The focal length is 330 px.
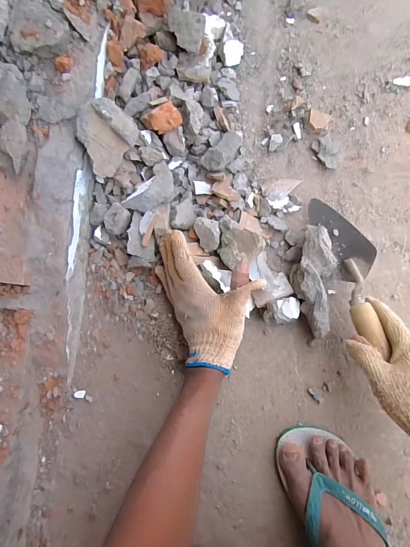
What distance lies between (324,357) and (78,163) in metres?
0.440

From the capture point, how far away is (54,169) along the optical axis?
0.404 metres

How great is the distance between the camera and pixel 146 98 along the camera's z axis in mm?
470

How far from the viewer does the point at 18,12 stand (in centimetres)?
40.0

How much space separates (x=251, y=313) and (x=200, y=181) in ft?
0.704

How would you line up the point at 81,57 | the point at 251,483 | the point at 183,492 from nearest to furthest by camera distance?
the point at 183,492 < the point at 81,57 < the point at 251,483

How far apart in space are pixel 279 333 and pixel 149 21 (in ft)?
1.612

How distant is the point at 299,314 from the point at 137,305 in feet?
0.783

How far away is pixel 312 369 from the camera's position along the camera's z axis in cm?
49.2

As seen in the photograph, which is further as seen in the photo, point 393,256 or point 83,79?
point 393,256

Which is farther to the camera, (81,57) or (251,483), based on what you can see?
(251,483)

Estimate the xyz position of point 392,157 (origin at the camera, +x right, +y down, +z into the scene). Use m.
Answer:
(0.293, -0.181, 0.517)

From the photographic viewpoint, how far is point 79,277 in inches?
18.83

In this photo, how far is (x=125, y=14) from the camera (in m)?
0.447

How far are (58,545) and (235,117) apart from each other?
2.261 ft

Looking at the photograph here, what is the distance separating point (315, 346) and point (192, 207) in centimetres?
28.0

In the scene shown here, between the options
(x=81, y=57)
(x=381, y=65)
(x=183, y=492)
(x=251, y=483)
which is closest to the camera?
(x=183, y=492)

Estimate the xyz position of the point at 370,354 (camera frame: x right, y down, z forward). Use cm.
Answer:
(20.0, 9.8, 39.9)

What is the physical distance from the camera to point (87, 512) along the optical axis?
478 mm

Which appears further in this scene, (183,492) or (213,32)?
(213,32)

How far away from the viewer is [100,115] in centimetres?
42.3

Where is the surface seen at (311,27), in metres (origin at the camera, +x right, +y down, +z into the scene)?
(0.174, -0.400, 0.539)

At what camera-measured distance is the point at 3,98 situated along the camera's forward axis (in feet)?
1.275
